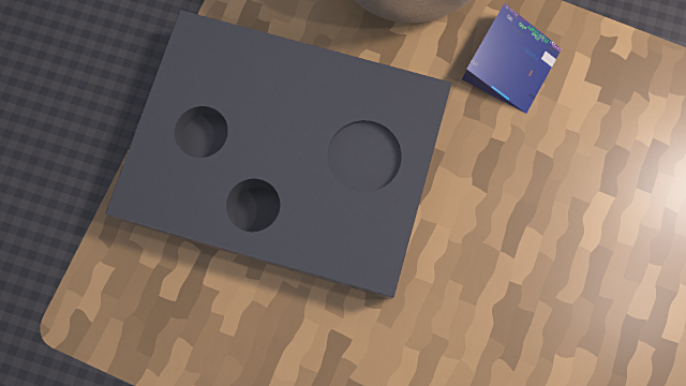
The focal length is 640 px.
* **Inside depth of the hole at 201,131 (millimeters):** 17
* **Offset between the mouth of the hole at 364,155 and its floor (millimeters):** 5
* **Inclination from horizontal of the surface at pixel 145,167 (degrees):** 0
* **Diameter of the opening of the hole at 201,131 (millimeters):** 32
